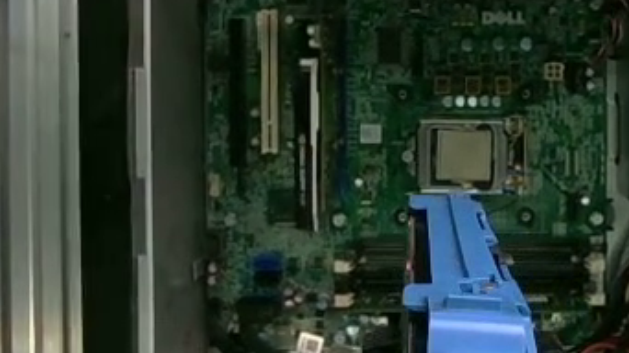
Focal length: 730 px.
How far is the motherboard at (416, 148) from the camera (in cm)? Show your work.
Actual size ≈ 24.2 cm
Endpoints: (208, 148), (607, 148)
Size in pixels = 607 - 208 = 399 px
Distance = focal length × actual size / size in pixels = 730 × 24.2 / 399 = 44.3 cm
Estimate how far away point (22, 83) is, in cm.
45.7
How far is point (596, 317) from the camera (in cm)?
43.8
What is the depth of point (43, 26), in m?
0.457
